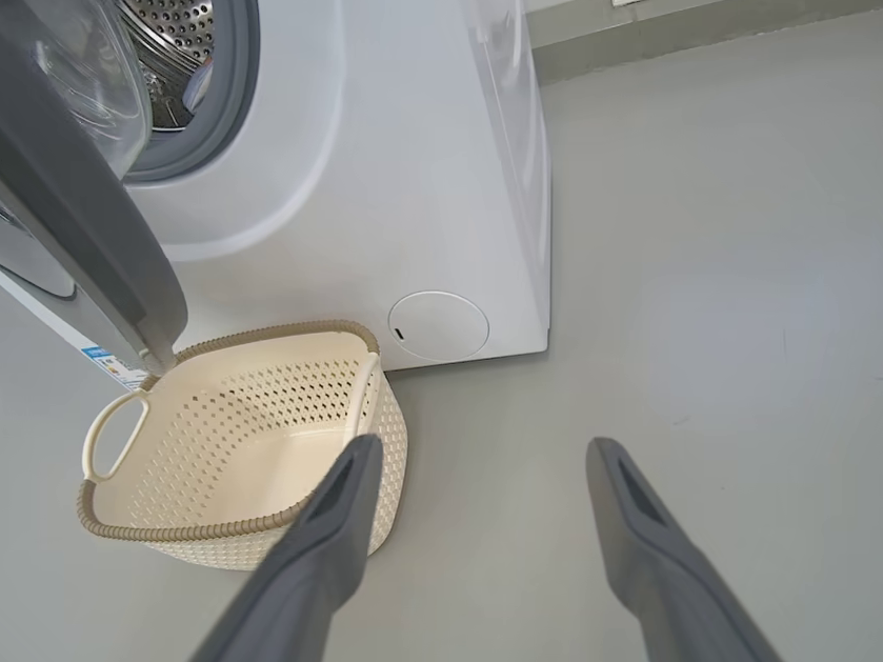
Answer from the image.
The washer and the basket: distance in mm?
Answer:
About 320 millimetres
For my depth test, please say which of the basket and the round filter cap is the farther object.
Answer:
The round filter cap
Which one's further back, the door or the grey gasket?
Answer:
The grey gasket
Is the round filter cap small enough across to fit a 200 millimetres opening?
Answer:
Yes
